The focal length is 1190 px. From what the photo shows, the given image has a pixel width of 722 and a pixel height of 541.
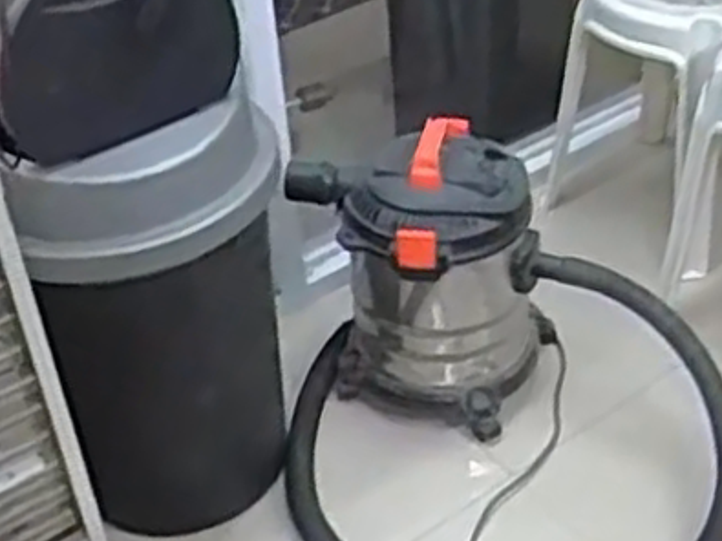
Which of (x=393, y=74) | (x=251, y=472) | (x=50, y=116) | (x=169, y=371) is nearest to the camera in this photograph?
(x=50, y=116)

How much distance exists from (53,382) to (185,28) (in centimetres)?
39.5

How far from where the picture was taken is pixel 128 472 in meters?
1.578

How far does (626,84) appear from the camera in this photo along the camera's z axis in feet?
7.505

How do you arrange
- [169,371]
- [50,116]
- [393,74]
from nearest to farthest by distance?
[50,116]
[169,371]
[393,74]

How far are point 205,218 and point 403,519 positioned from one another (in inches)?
24.62

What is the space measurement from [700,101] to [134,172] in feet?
2.829

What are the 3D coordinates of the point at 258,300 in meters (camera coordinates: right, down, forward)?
(-0.128, 0.038, 1.507)

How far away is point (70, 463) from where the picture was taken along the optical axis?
130.3 cm

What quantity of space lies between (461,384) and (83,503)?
615 mm

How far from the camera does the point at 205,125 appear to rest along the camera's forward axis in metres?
1.330

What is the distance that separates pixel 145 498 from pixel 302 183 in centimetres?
48.1

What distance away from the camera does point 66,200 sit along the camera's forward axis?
1276mm

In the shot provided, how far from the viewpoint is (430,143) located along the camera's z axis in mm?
1643

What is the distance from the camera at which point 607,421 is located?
5.810 feet

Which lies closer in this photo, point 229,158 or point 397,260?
point 229,158

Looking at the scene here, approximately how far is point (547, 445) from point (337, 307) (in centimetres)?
49.0

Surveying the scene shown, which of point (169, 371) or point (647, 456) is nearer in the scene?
point (169, 371)

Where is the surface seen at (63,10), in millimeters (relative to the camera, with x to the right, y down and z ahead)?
(-303, -266, 1221)

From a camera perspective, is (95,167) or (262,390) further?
(262,390)

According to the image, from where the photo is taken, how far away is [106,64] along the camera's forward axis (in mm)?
1265

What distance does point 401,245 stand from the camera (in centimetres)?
155.7

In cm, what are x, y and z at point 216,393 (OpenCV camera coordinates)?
(-18.8, 16.1, 157.4)
